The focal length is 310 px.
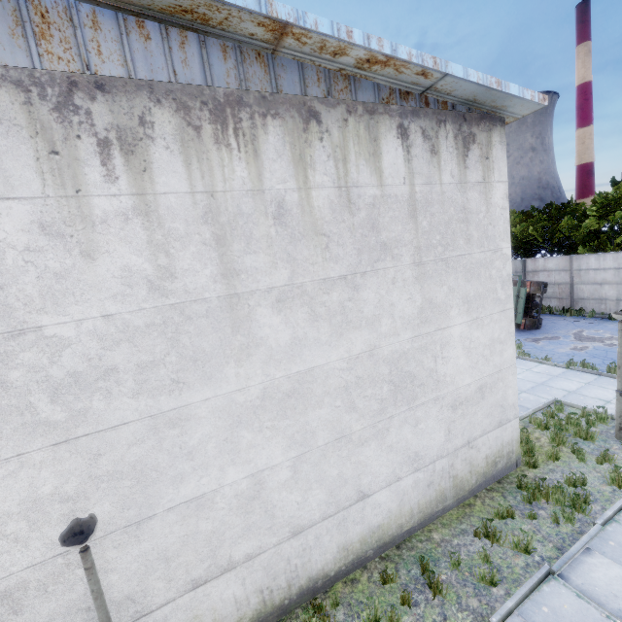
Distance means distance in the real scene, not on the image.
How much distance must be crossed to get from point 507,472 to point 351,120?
8.36 meters

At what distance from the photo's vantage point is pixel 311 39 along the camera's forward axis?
161 inches

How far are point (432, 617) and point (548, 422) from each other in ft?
21.1

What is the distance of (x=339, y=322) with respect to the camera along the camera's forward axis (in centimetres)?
512

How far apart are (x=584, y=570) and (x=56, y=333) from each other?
853 cm

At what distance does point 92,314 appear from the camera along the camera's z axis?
3.67 m

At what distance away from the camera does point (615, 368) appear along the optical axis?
37.0 ft

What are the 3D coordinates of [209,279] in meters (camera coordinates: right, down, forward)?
(-1.37, -0.43, 4.20)

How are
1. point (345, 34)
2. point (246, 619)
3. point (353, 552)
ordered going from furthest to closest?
point (353, 552) > point (246, 619) > point (345, 34)

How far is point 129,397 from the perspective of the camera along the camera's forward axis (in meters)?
3.89

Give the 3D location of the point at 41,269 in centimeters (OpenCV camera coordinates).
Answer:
(-298, -46, 343)

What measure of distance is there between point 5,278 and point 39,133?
5.24 ft

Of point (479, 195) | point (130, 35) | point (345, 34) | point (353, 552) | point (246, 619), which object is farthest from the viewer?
point (479, 195)

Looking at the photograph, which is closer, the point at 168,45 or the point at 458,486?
the point at 168,45

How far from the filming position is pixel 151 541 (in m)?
4.13

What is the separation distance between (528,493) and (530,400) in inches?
197

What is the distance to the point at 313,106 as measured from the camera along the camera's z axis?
4648mm

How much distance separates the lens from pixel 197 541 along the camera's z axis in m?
4.39

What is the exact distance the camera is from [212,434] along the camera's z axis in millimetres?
4367

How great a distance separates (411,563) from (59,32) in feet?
29.9

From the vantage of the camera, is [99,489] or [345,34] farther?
[345,34]

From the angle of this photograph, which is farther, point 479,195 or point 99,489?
point 479,195

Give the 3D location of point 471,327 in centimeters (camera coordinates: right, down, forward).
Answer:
(336, 34, 650)
